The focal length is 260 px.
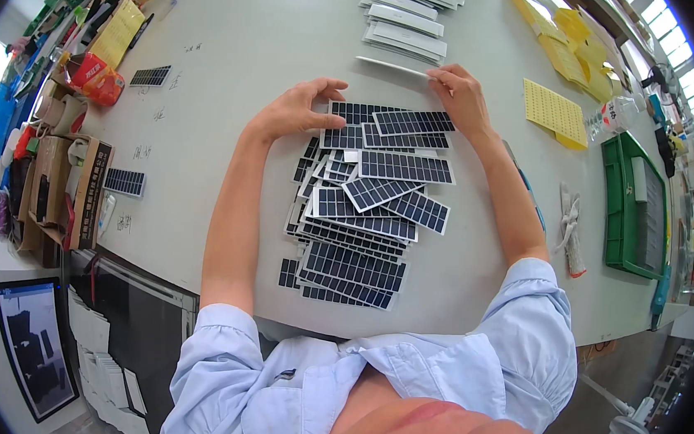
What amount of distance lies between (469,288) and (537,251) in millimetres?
122

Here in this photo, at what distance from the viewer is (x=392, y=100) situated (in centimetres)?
36.9

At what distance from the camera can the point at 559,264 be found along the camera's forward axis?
0.357 metres

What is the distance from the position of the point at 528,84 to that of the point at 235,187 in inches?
22.95

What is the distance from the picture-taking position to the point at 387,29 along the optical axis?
1.188ft

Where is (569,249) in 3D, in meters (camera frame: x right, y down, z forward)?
(0.436, 0.064, 0.353)

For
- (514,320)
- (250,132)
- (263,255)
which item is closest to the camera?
(514,320)

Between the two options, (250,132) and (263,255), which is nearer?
(250,132)

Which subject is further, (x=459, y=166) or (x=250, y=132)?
(x=459, y=166)

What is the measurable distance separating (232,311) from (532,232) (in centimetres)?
40.5

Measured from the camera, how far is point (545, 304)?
19.2 cm

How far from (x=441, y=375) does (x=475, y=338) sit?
0.044 m

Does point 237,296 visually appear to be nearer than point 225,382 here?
No

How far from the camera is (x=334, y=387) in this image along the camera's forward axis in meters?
0.185

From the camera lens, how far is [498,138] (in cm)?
31.1

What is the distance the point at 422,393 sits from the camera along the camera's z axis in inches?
6.09

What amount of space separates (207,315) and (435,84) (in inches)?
17.23

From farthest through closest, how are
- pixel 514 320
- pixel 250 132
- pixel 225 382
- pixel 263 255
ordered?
pixel 263 255 → pixel 250 132 → pixel 514 320 → pixel 225 382

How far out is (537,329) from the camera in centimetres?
16.4

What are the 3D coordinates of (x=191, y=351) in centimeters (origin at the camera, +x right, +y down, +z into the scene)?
(-14.1, 12.4, 17.8)

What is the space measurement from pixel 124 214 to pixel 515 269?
62.3cm

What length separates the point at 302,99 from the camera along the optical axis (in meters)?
0.300

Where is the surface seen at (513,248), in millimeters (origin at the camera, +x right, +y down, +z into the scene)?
(250, 47, 322)
